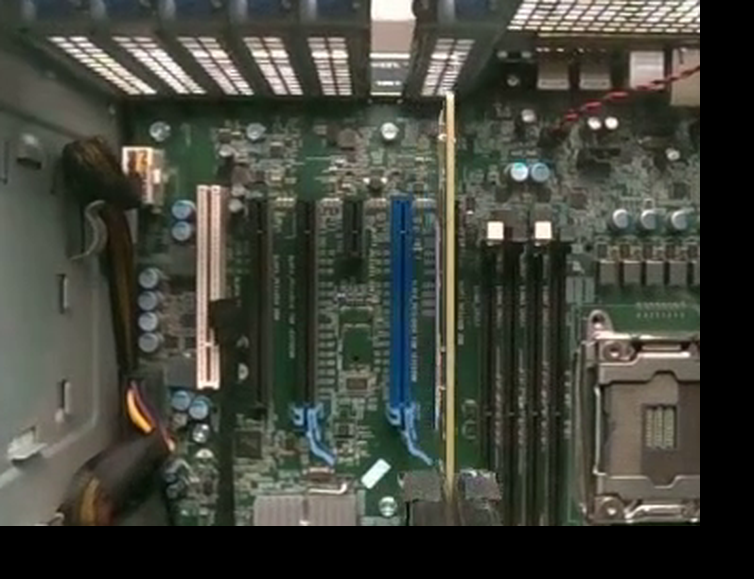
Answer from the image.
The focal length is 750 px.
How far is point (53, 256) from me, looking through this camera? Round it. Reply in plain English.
The camera is 0.27 m from point (53, 256).
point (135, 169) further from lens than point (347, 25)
yes
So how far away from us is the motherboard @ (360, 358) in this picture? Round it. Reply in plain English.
Approximately 0.33 m.
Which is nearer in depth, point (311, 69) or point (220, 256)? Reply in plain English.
The nearer one is point (311, 69).
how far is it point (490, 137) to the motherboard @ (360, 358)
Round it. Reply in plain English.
Straight line: 0.11 m.
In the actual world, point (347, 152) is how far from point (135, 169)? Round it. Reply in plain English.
Approximately 0.09 m.
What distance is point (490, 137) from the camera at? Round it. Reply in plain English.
Close to 0.33 m.
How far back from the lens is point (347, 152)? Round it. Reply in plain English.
The camera is 0.33 m from point (347, 152).
